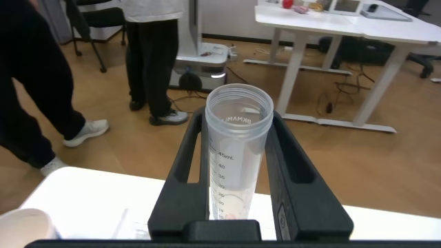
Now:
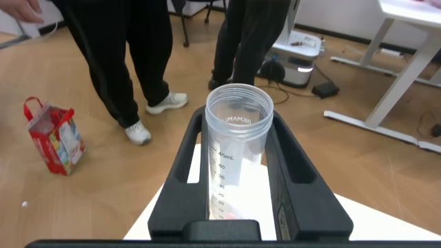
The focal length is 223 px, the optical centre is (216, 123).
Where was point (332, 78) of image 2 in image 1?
[246, 78]
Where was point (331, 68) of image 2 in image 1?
[245, 70]
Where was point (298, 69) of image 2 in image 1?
[212, 76]
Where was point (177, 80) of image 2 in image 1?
[95, 108]
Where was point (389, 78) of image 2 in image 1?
hidden
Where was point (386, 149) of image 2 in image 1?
[294, 131]
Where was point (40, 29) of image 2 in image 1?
out of view
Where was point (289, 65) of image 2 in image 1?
[203, 74]
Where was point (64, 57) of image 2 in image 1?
out of view
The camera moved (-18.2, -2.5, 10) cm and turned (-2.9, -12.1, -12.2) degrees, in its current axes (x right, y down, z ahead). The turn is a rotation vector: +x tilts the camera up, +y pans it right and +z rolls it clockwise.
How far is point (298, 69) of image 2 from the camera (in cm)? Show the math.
Same point in image 1: (212, 76)
Lens distortion: small
With the camera's turn undone = (212, 76) rotated by (2.9, 12.1, 12.2) degrees = (271, 68)
Parallax in x = 271 - 298 = -27 px
Pixels from centre = 271 - 216 = 55 px
Depth = (focal length · move right - pixels from centre · move ahead) / parallax = (223 · (-18.2) - 55 · 10) / (-27) = (-4058.6 - 550) / (-27) = -4608.6 / (-27) = 170.7 cm
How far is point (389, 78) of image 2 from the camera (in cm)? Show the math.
Same point in image 1: hidden, so can't triangulate
Depth ≈ 201.8 cm
